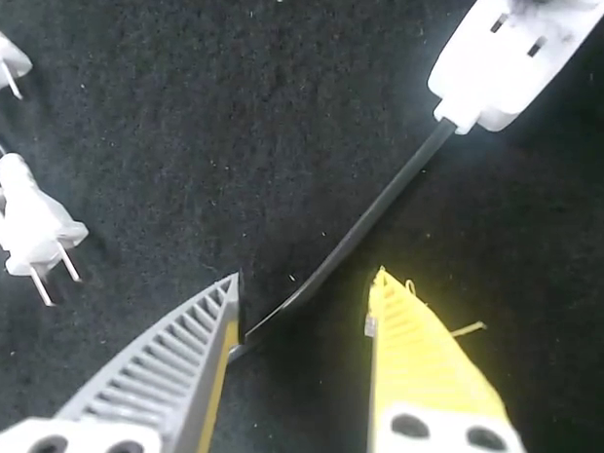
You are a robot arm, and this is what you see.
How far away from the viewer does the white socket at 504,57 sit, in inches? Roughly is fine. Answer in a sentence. Along the camera's viewing axis, the white socket at 504,57 is 5 inches out.
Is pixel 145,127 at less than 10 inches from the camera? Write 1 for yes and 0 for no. 1
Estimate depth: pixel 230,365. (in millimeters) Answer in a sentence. Pixel 230,365 sits 136 millimeters from the camera.
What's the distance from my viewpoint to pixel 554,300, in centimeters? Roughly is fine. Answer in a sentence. Pixel 554,300 lies at roughly 13 centimeters from the camera.
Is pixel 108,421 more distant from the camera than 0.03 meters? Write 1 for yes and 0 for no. 1
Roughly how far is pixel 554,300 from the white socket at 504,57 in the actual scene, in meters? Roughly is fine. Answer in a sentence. The Euclidean distance from pixel 554,300 to the white socket at 504,57 measures 0.07 meters.
